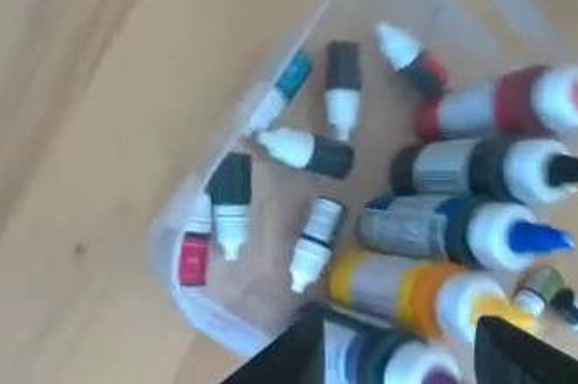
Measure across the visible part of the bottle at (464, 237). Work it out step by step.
True size ≈ 2.9 cm
Edge pixels: (461, 263), (470, 198)
Size in pixels = √((470 - 461)² + (263 - 198)²) = 66 px
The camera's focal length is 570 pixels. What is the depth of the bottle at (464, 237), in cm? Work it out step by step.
Depth = focal length · true size / size in pixels = 570 · 2.9 / 66 = 25.0 cm
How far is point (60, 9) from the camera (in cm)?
23.1
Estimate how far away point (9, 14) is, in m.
0.222
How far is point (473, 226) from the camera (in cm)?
24.2
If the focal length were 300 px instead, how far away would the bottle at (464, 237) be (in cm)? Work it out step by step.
Depth = focal length · true size / size in pixels = 300 · 2.9 / 66 = 13.2 cm
